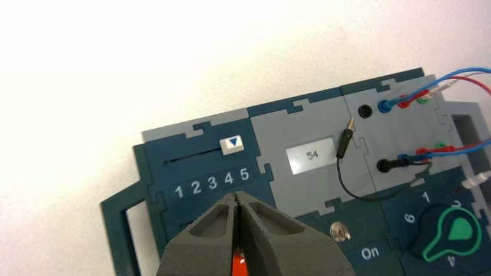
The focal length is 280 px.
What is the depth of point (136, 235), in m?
0.310
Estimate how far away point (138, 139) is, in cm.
33.1
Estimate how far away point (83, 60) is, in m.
0.338
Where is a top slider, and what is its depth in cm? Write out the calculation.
Pixel: (231, 145)
Opposite edges: (220, 148), (242, 142)
Span in the image = sqrt((242 - 220)^2 + (148 - 142)^2) = 23 px
Physical span: about 1.9 cm
Depth = focal length * physical span / span in the image = 280 * 1.9 / 23 = 23.1 cm
